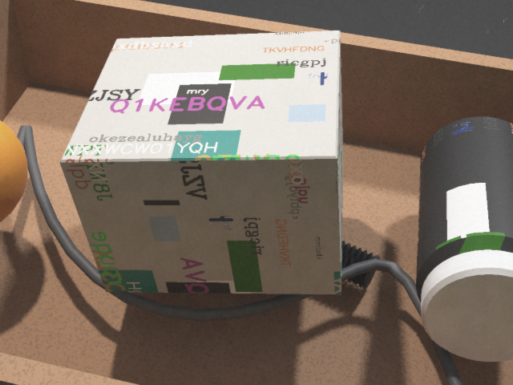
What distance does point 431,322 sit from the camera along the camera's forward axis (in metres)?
0.323

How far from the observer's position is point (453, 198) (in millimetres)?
342

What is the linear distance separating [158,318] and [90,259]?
0.182 feet

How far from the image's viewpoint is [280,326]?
0.375 metres

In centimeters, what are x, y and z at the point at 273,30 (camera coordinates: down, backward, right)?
(-9.7, -43.4, 1.0)

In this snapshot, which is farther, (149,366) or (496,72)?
(496,72)

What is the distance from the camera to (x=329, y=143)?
0.289 metres

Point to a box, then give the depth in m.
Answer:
(214, 164), 0.291 m

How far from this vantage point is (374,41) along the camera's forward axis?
1.408 feet

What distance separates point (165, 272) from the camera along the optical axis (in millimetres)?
338

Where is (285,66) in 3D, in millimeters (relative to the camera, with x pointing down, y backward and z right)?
(-58, -334, 13)

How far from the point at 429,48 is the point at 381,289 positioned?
14.4 cm

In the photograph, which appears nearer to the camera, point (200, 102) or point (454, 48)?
point (200, 102)

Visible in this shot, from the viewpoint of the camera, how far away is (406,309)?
38.5 centimetres

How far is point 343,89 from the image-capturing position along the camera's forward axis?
0.450 m

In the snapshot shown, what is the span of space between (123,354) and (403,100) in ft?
0.737

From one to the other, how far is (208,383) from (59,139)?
200mm

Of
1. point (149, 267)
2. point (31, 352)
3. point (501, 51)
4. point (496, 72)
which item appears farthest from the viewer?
point (501, 51)
